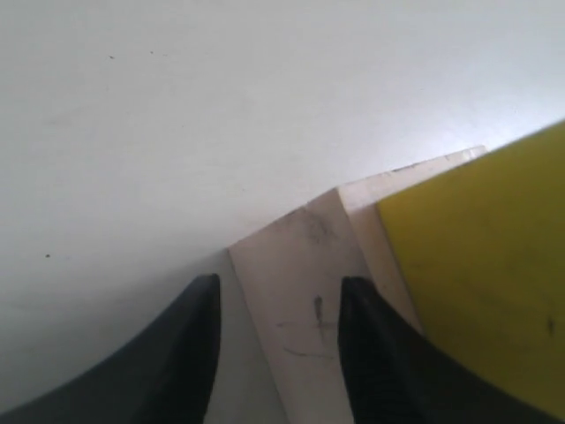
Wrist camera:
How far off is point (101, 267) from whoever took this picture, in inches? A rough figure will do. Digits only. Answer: 6
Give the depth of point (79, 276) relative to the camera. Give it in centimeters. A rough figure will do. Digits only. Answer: 15
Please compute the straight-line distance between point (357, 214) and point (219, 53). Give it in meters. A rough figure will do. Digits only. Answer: 0.13
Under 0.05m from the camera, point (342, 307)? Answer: No.
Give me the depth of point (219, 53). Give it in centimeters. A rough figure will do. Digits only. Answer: 22
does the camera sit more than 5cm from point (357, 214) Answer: Yes.
